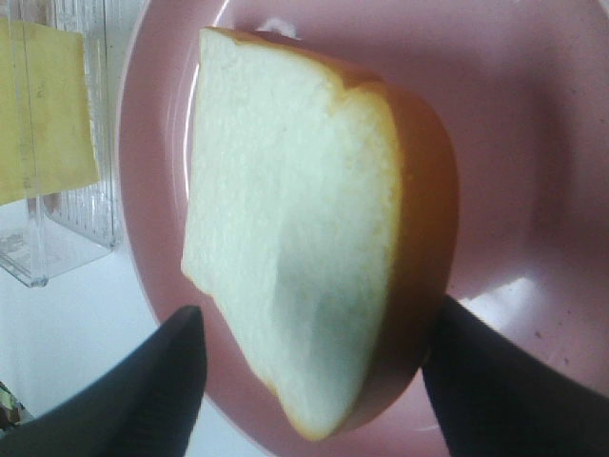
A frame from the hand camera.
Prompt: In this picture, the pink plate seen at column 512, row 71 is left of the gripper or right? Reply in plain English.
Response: Looks like right.

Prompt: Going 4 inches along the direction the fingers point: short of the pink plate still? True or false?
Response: False

